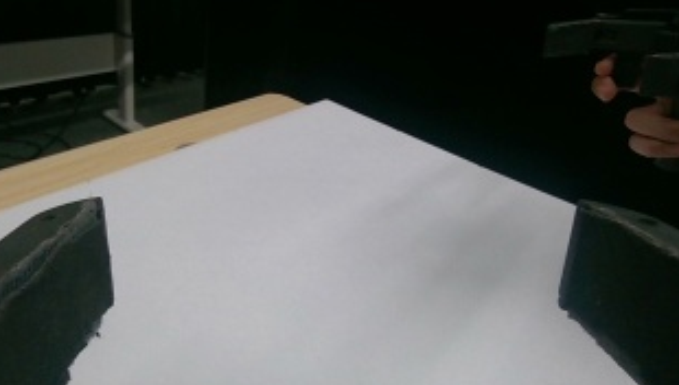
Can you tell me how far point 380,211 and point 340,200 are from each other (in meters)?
0.042

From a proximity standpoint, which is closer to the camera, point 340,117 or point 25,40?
point 340,117

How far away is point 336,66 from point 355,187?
33.86 inches

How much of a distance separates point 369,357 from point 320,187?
221mm

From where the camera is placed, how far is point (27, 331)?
63 mm

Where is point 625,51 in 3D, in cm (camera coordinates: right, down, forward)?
(21.0, -10.5, 37.1)

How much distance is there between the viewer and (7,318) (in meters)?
0.059

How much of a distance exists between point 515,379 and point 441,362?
2.10 inches

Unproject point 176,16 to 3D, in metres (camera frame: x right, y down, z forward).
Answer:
(-0.896, -0.967, 2.513)

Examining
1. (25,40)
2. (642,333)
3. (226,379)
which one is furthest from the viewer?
(25,40)

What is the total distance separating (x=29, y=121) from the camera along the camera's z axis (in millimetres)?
1902

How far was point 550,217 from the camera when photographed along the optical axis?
0.556 metres

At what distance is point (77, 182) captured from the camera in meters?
0.467

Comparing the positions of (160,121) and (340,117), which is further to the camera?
(160,121)

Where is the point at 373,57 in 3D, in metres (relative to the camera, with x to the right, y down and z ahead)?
(0.083, -0.343, 1.218)

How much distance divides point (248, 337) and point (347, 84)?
1.059 metres

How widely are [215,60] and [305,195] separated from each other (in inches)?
56.24

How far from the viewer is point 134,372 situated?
0.940 ft

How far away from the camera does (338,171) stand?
1.810ft

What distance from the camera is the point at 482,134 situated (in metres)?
1.046

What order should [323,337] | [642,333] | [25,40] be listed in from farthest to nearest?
[25,40]
[323,337]
[642,333]

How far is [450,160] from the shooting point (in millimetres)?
633

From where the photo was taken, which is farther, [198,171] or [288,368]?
[198,171]
